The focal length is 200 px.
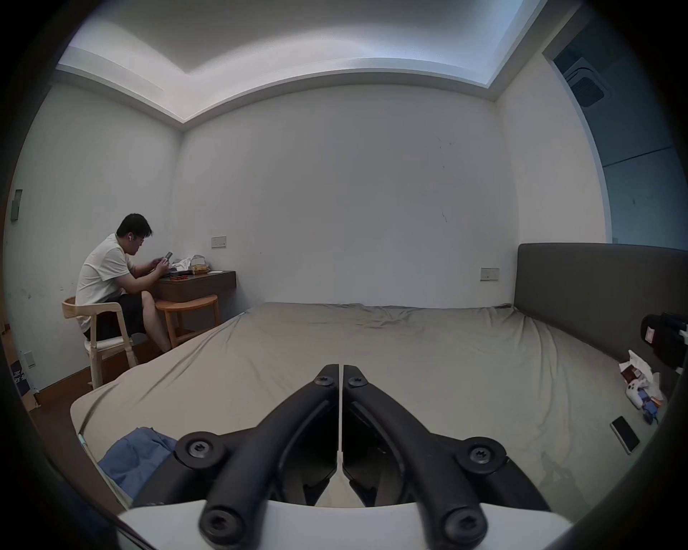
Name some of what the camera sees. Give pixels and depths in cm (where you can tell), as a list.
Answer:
- wrinkled olive-green sheet (371, 356): 74.3 cm
- person (111, 274)
- wooden chair (99, 336)
- stool (188, 304): 98.3 cm
- dark table (195, 285): 111.6 cm
- blue shirt (136, 458)

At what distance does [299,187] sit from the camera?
1400mm

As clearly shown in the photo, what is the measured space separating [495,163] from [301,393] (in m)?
1.894

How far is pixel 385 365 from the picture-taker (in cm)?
68.0

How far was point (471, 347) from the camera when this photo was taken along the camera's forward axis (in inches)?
29.58

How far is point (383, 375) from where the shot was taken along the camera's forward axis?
614 mm

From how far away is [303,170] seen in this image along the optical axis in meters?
1.379

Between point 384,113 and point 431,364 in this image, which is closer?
point 431,364

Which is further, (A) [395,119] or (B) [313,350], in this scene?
(A) [395,119]

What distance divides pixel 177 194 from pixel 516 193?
3.175 m

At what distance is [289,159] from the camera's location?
1381 mm

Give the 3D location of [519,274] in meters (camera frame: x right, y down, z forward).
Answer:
(1.326, -0.012, 1.176)

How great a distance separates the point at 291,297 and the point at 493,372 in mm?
1353

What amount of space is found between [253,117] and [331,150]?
0.888 meters

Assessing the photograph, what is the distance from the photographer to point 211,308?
1.181m

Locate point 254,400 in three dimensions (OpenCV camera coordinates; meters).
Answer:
(-0.250, 0.346, 0.465)

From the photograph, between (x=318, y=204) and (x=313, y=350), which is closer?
(x=313, y=350)

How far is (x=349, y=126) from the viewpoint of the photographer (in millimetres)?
1295
